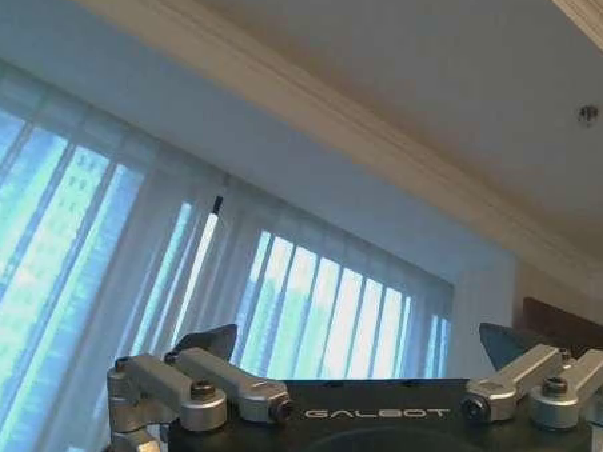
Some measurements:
Operator: Which one's further back, the surface at [598, 47] or the surface at [502, 174]? Answer in a sentence.
Robot: My answer is the surface at [502, 174].
Operator: Relative to the camera, is the surface at [271, 298] farther off than the surface at [443, 304]?
Robot: no
Operator: How far apart, point to point, are the surface at [412, 224] and the surface at [156, 332]? Answer in a sentence.
Robot: They're about 4.4 feet apart.
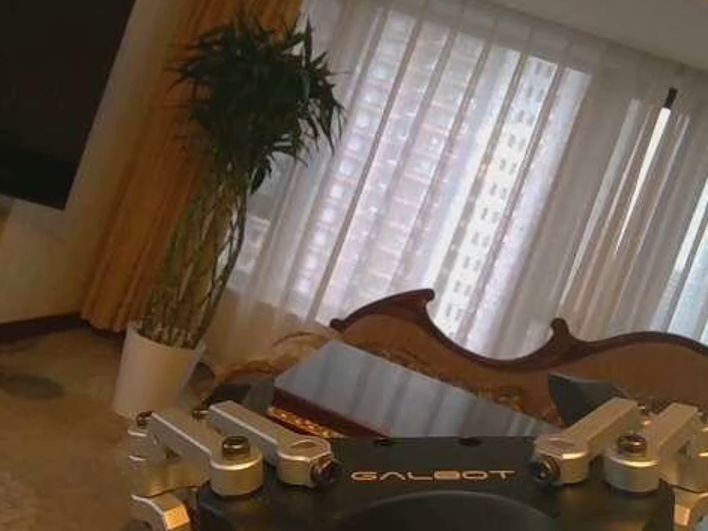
Operator: Which one's further back, the surface at [599, 318] or the surface at [128, 393]? Answer in a sentence.
Robot: My answer is the surface at [599, 318].
Operator: How far apart, point to point, are the surface at [253, 327] and the surface at [184, 200]? Answer in a sentence.
Robot: They're about 2.5 feet apart.
